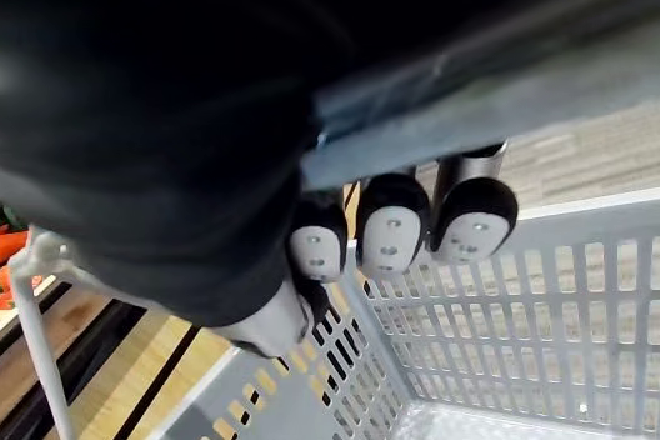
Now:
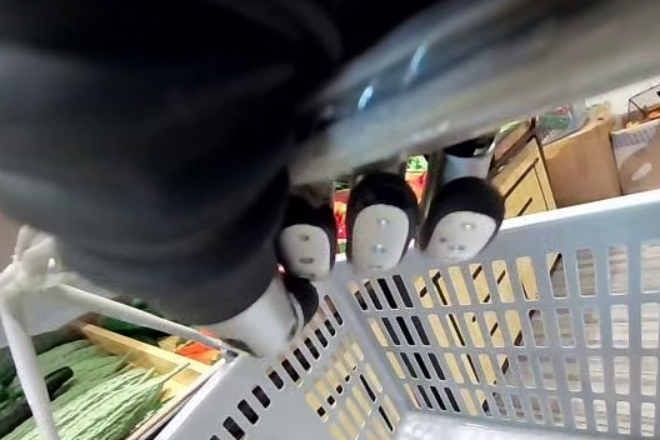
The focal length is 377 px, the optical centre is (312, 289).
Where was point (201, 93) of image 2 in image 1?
on the gripper
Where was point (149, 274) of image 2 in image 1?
on the gripper
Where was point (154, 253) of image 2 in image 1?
on the gripper
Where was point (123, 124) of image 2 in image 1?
on the gripper
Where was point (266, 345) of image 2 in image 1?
on the gripper
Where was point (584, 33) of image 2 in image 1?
on the gripper
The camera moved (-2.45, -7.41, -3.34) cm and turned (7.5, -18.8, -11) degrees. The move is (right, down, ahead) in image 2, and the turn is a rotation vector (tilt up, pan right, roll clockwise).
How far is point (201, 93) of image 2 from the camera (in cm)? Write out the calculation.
In image 1: it moves with the camera, so can't triangulate
Depth ≈ 4.8 cm
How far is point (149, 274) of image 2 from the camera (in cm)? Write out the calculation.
In image 1: it moves with the camera, so can't triangulate
Depth ≈ 6.9 cm
